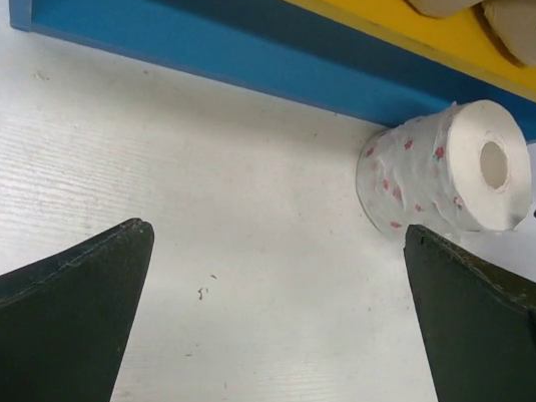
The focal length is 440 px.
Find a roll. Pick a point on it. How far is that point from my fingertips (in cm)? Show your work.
Where the fingertips would meet: at (276, 231), depth ≈ 14.9 cm
Roll: at (442, 175), depth ≈ 33.4 cm
Forward = object depth - fingertip depth = 33.4 - 14.9 = 18.5 cm
Right of the fingertips ≈ 12.2 cm
Down from the fingertips ≈ -2.1 cm
Straight-line distance = √(forward² + right² + down²) = √(18.5² + 12.2² + (-2.1)²) = 22.3 cm
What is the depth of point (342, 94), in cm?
42.3
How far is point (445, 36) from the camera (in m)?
0.30
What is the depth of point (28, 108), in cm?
28.8
